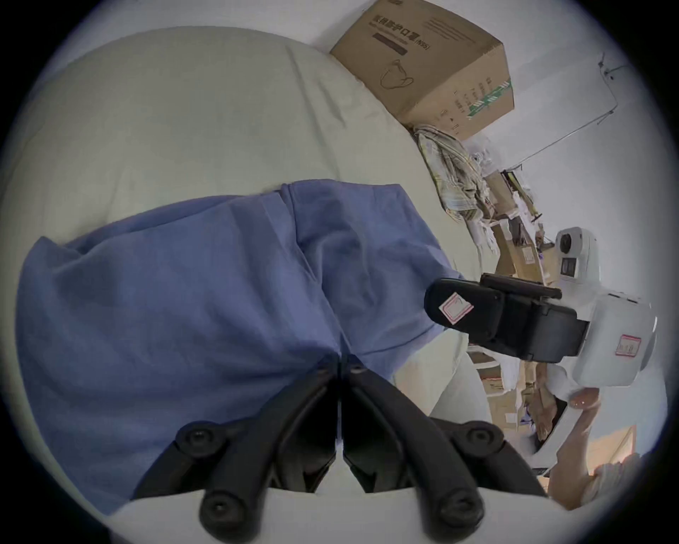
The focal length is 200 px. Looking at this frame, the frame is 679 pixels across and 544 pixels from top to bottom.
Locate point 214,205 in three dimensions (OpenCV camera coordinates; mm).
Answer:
(-88, -47, 119)

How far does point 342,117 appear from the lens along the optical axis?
0.941ft

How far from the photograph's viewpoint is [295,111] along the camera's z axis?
0.717 ft

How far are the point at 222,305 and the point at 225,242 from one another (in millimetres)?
41

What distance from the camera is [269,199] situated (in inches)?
5.51

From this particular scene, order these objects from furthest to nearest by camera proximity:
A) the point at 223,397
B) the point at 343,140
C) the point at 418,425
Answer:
the point at 343,140, the point at 223,397, the point at 418,425

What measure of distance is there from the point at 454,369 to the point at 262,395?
26.4cm

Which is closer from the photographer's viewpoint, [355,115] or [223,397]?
[223,397]

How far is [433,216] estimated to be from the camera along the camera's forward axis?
1.161ft

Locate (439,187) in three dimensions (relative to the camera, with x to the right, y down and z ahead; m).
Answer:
(0.252, -0.216, 0.439)

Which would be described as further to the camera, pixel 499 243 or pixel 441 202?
pixel 499 243

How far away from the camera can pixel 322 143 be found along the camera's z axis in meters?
0.223

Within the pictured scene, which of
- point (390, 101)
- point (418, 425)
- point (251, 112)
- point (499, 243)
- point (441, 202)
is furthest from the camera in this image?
point (499, 243)

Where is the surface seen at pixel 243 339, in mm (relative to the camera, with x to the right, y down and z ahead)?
(-53, 37, 99)

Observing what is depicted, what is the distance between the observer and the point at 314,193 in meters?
0.165

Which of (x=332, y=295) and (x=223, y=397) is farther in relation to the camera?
(x=332, y=295)

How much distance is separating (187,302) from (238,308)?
0.031 m

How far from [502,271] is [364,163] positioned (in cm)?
102.8

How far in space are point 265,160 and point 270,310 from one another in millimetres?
142

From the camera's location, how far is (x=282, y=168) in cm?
17.2

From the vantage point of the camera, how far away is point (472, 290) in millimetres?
118

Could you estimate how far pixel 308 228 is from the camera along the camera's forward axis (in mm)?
153

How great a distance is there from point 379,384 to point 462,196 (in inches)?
21.38
